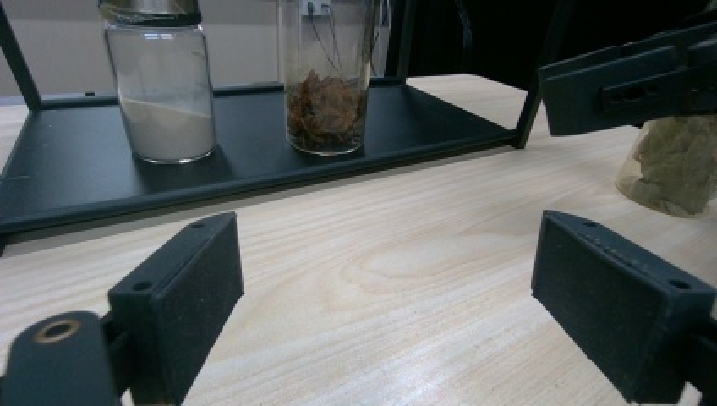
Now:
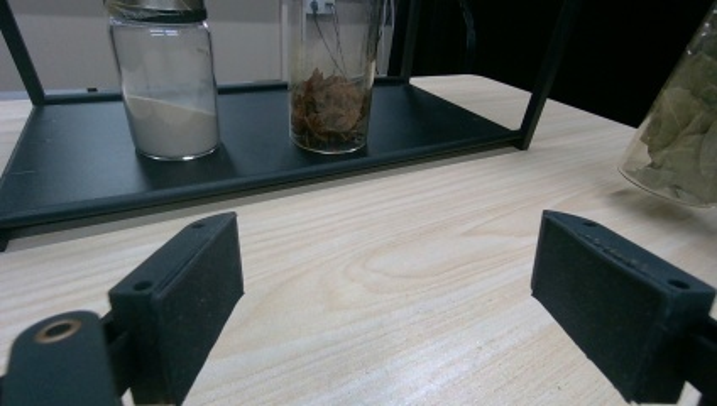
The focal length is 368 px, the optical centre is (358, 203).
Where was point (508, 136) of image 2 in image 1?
[504, 135]
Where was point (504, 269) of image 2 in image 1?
[501, 268]
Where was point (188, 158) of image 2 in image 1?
[184, 161]
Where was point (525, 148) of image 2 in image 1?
[521, 146]
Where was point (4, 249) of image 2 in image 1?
[1, 254]
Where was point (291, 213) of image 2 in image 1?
[288, 215]
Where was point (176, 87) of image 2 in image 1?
[172, 90]
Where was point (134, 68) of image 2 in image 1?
[129, 72]
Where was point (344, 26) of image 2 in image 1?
[339, 27]
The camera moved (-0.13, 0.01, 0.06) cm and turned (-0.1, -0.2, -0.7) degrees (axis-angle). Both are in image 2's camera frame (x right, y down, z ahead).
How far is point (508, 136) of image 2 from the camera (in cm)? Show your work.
Same point in image 1: (504, 135)
Lens distortion: small
Without the rotation = (504, 135) rotated by (0.1, 0.2, 0.7) degrees = (506, 136)
Parallax in x = 506 − 508 = -2 px, too small to triangulate
Estimated depth ≈ 33.8 cm
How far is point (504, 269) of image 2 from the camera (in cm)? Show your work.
Same point in image 1: (501, 268)
Lens distortion: small
Without the rotation = (501, 268) rotated by (0.1, 0.2, 0.7) degrees = (502, 269)
Parallax in x = 502 − 504 = -2 px, too small to triangulate
Estimated depth ≈ 19.9 cm
